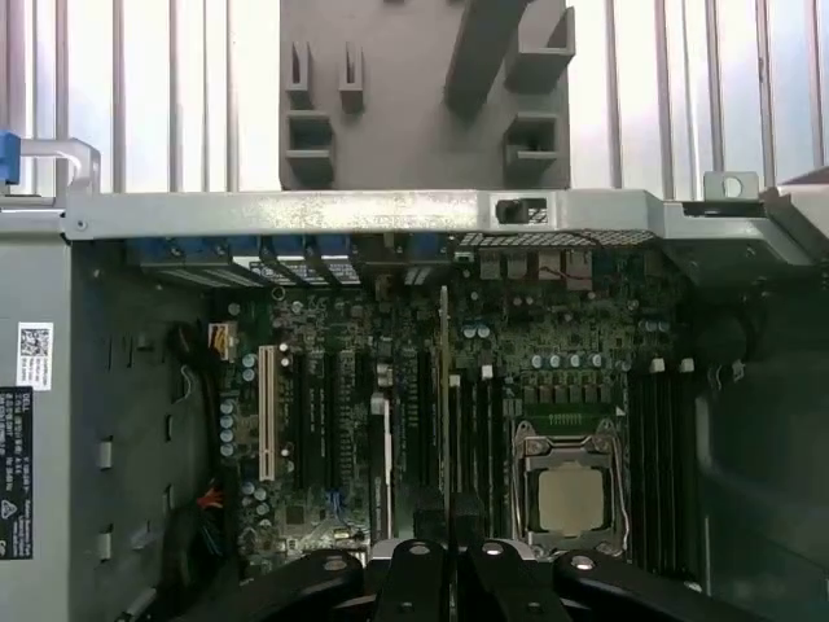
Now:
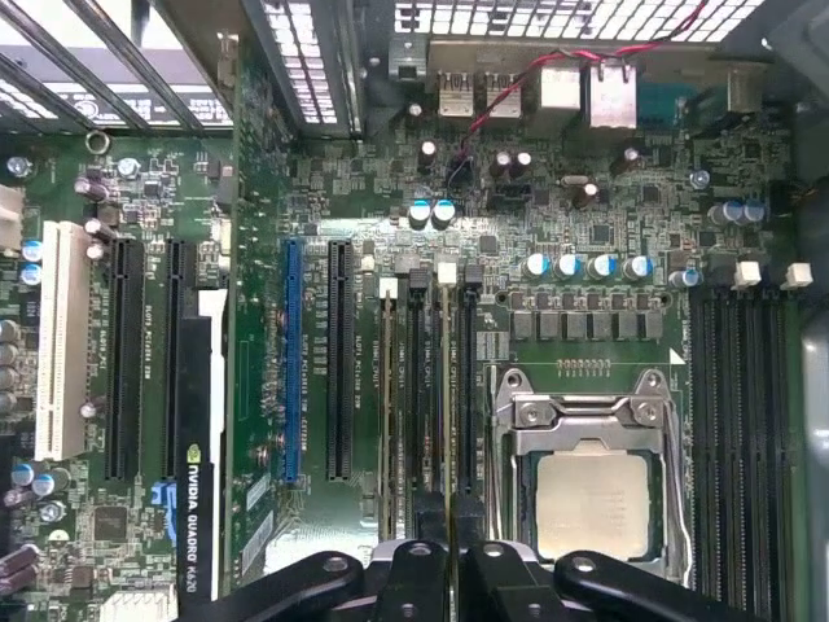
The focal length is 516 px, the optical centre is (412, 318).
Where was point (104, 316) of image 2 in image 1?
[286, 396]
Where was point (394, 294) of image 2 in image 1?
[458, 384]
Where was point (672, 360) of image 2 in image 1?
[617, 413]
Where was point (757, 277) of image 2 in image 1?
[662, 368]
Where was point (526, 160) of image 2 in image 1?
[530, 301]
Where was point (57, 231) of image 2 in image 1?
[265, 351]
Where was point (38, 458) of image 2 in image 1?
[261, 479]
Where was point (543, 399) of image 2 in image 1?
[542, 438]
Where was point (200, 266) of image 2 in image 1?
[341, 365]
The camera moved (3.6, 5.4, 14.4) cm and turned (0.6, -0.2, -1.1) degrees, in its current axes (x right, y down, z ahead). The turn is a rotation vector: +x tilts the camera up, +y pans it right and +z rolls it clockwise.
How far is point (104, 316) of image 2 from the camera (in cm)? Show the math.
Same point in image 1: (286, 396)
Lens distortion: small
Without the rotation = (286, 396) rotated by (-0.6, 0.2, 1.1) degrees = (286, 399)
Parallax in x = 286 - 104 = 182 px
Pixels from centre = 286 - 412 = -126 px
Depth = (focal length * move right - pixels from centre * move ahead) / parallax = (516 * 3.6 - (-126) * 14.4) / 182 = (1857.6 - (-1814.4)) / 182 = 3672 / 182 = 20.2 cm
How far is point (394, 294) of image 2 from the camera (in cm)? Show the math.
Same point in image 1: (458, 384)
Lens distortion: small
Without the rotation = (458, 384) rotated by (-0.6, 0.2, 1.1) degrees = (459, 390)
Parallax in y = 390 - 294 = 96 px
Pixels from centre = 390 - 318 = 72 px
Depth = (focal length * move down - pixels from centre * move ahead) / parallax = (516 * 5.4 - 72 * 14.4) / 96 = (2786.4 - 1036.8) / 96 = 1749.6 / 96 = 18.2 cm
